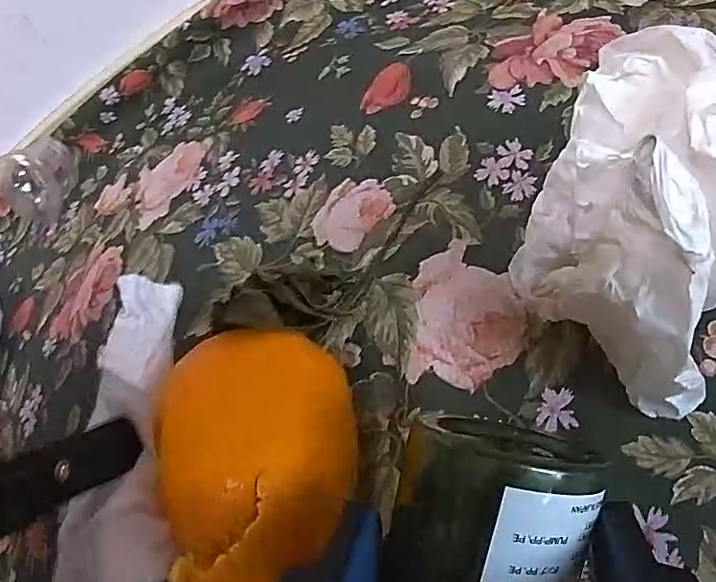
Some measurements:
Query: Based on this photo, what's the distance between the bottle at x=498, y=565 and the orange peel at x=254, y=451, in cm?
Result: About 6.4 cm
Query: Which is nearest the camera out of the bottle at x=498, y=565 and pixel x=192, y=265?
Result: The bottle at x=498, y=565
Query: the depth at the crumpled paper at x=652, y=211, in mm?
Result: About 101 mm
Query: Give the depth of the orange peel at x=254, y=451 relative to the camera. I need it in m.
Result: About 0.132 m
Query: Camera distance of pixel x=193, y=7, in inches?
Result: About 12.9 in
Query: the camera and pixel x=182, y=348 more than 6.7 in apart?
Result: Yes
